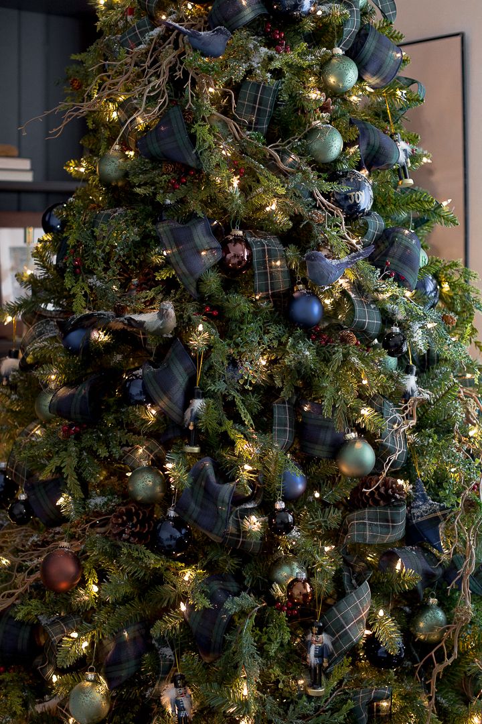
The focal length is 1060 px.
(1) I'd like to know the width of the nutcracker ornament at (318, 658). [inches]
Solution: about 1.4 inches
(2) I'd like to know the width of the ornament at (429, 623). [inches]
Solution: about 2.3 inches
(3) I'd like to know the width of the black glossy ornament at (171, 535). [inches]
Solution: about 3.1 inches
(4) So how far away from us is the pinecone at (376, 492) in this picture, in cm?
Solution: about 179.8 centimeters
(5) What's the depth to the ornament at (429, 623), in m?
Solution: about 1.792 meters
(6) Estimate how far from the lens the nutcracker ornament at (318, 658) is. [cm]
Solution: about 167.7 centimeters
